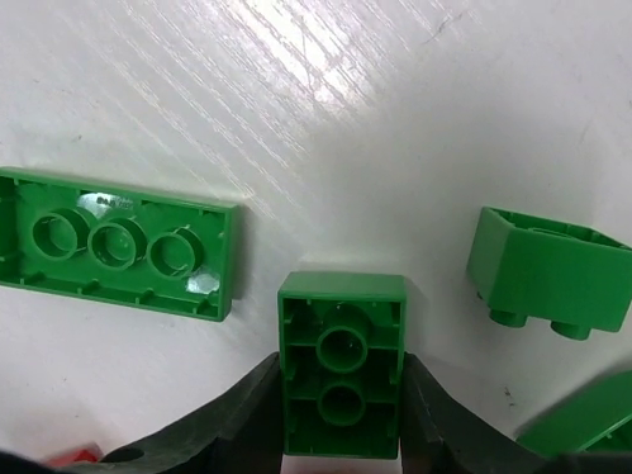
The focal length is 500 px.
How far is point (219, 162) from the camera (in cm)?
13.4
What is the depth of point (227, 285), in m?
0.14
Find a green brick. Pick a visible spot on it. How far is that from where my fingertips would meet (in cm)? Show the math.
Where the fingertips would meet: pixel (342, 364), depth ≈ 14.9 cm
Green brick: pixel (110, 243), depth ≈ 13.4 cm
Ahead = object depth − fingertip depth = 13.4 − 14.9 = -1.5 cm
Right of the fingertips ≈ -6.2 cm
Down from the fingertips ≈ -3.4 cm
Total distance = √(ahead² + right² + down²) = √((-1.5)² + (-6.2)² + (-3.4)²) = 7.2 cm
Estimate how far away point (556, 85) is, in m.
0.12
